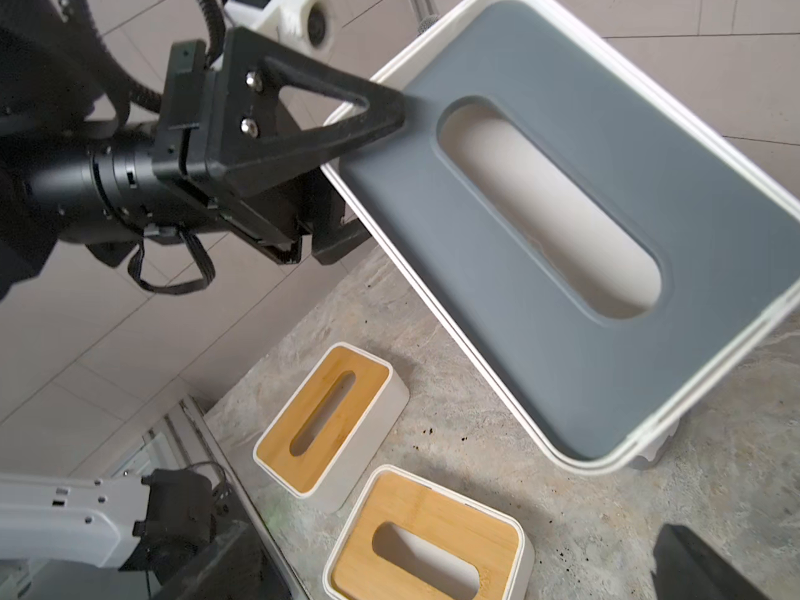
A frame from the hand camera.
Tell me how far into the scene the grey-topped tissue box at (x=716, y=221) sits, measured from the camera. (Unit: centimetres)
16.5
Compute the up-down displacement of the grey-topped tissue box from the gripper's pointing axis in the gripper's own frame. (Unit: centimetres) Use signs: + is up.
+4.2
how much to nudge the hand left or right for the grey-topped tissue box
(Unit: centimetres) Positive means right.
+10.2
